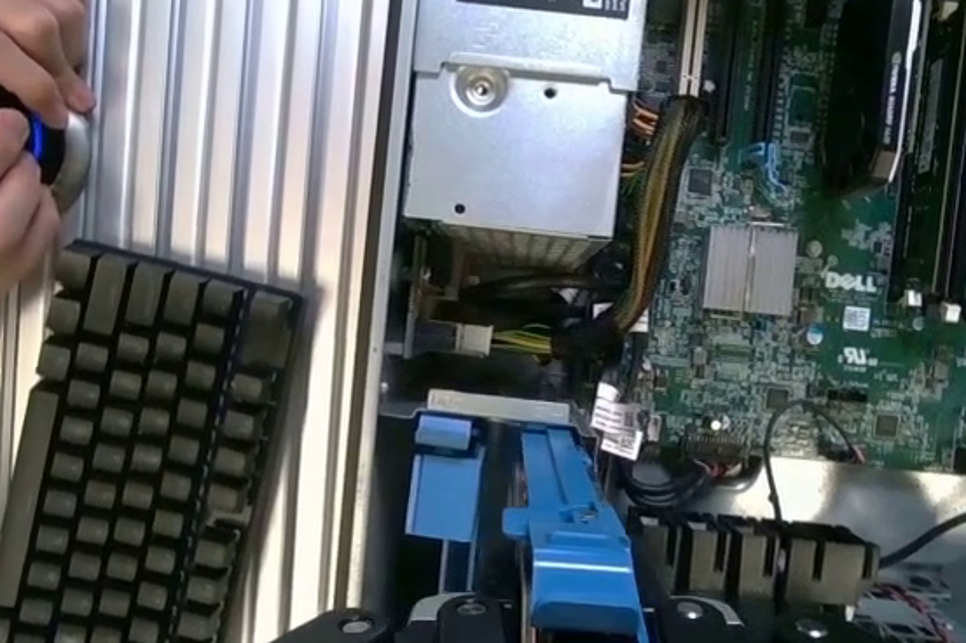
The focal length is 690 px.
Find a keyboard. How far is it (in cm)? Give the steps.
Pixel: (147, 448)
Endpoints: (10, 498), (244, 548)
Apparent size = sqrt((244 - 10)**2 + (548 - 498)**2) = 239 px
Actual size ~ 12.0 cm
Distance = focal length * actual size / apparent size = 690 * 12.0 / 239 = 34.6 cm
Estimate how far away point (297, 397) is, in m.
0.376
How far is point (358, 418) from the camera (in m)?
0.202
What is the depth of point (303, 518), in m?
0.379
